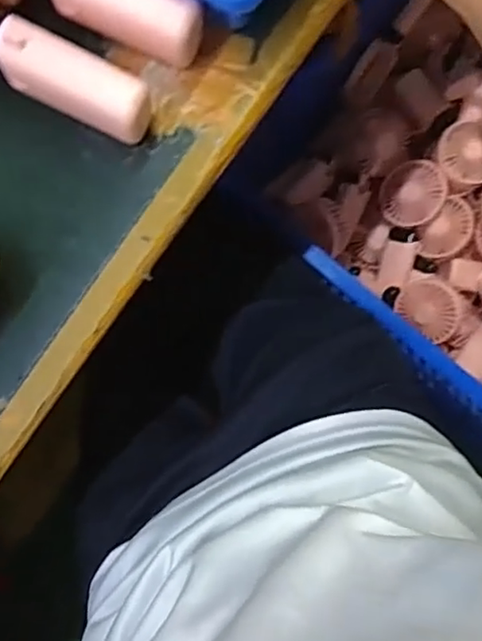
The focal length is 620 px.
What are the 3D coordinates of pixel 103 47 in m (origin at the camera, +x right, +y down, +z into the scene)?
(-0.084, -0.163, 0.388)

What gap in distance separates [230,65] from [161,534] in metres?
0.333

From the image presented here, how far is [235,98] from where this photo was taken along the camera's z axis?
0.375 metres

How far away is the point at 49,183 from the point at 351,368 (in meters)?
0.294

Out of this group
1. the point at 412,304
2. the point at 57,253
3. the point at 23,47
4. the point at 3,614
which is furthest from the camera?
the point at 3,614

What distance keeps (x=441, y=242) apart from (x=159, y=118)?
0.635 meters

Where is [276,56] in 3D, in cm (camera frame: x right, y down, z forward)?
(1.9, -15.0, 37.7)

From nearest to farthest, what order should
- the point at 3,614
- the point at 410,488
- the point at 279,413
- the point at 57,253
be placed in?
the point at 57,253 < the point at 410,488 < the point at 279,413 < the point at 3,614

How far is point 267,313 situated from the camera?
0.647m

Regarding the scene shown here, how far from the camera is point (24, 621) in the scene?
3.318 feet

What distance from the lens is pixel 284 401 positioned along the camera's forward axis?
52.3 centimetres

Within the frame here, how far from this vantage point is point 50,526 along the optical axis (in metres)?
1.067

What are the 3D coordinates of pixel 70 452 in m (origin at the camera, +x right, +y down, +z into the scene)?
(-0.316, 0.245, 1.112)

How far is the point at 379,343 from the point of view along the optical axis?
584mm

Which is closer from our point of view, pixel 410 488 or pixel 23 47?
pixel 23 47

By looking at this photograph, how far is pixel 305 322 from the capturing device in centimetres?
65.9

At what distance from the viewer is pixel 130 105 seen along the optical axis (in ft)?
1.113

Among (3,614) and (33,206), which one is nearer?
(33,206)

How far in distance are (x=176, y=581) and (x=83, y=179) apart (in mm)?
279

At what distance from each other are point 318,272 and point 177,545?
33.9 centimetres

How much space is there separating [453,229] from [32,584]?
2.961 ft

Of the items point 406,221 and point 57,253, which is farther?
point 406,221

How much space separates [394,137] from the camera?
2.931 ft
